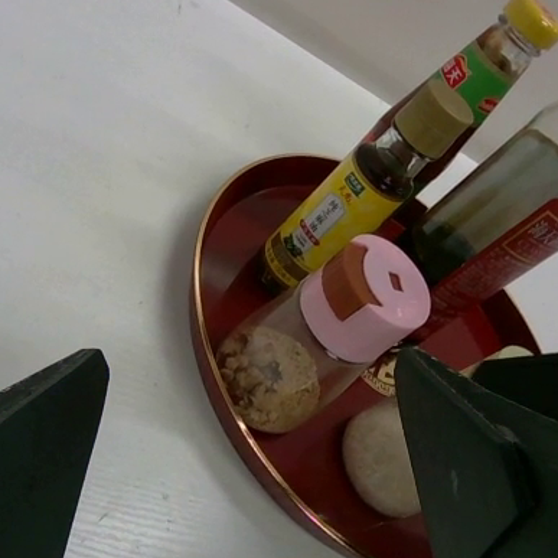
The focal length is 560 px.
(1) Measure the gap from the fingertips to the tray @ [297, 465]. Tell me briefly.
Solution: The gap is 16.3 cm.
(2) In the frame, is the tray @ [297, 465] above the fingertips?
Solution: No.
